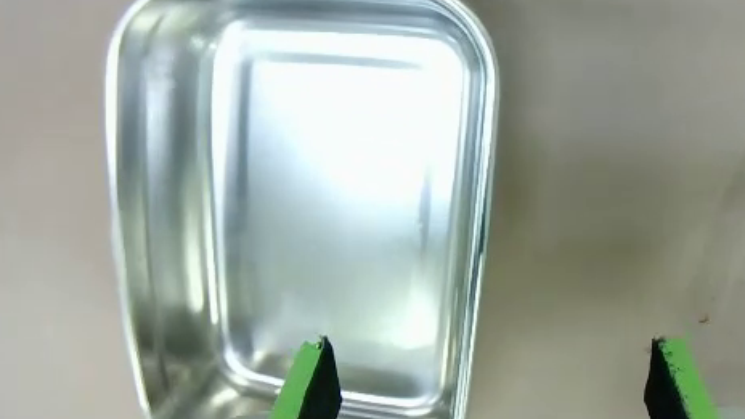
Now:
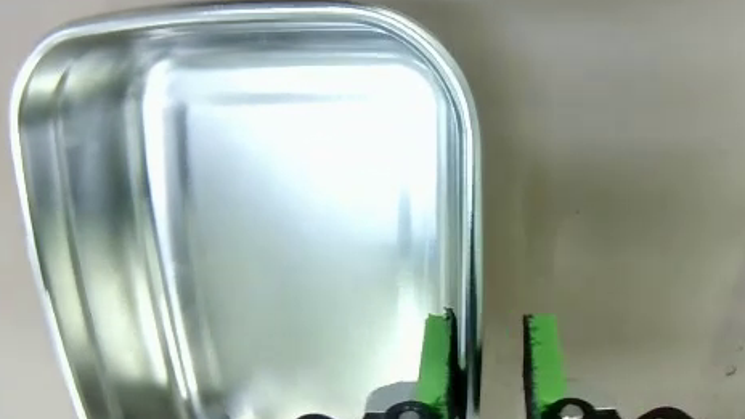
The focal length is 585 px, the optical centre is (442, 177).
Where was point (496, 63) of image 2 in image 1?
[515, 49]
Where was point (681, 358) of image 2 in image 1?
[661, 308]
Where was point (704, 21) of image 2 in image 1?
[684, 22]
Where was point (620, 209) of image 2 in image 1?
[611, 174]
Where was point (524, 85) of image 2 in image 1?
[536, 68]
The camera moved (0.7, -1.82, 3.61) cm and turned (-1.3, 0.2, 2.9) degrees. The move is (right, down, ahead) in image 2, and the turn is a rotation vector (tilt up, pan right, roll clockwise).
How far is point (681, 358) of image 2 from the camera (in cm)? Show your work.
In image 1: (661, 308)
Lens distortion: too large to triangulate
Estimated depth ≈ 17.3 cm
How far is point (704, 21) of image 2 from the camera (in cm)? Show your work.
In image 1: (684, 22)
Lens distortion: too large to triangulate
Estimated depth ≈ 14.7 cm
